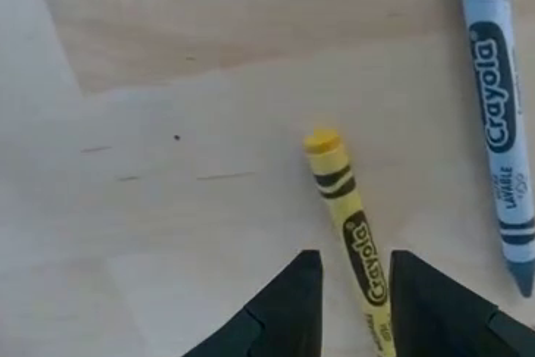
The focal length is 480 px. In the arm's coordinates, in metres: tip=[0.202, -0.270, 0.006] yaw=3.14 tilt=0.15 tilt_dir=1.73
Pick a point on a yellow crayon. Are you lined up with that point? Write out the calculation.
Yellow crayon: pixel (324, 149)
Spot straight below the gripper: (355, 241)
Error right in the picture ≈ -0.008 m
Error up in the picture ≈ 0.025 m
Picture right, in the arm's axes = (cos(yaw), sin(yaw)) = (cos(3.14), sin(3.14)) = (-1.000, 0.002)
Picture up, in the arm's axes = (-sin(yaw), cos(yaw)) = (-0.002, -1.000)
Move = error right * picture right + error up * picture up = -0.008 * (-1.000, 0.002) + 0.025 * (-0.002, -1.000) = (0.008, -0.025) m
Goal = tip + move = (0.202, -0.270) + (0.008, -0.025) = (0.210, -0.295) m
Distance to move = sqrt(0.008^2 + (-0.025)^2) = 0.026 m
Lined up (within 0.02 m)? 0.026 >= 0.02, so no
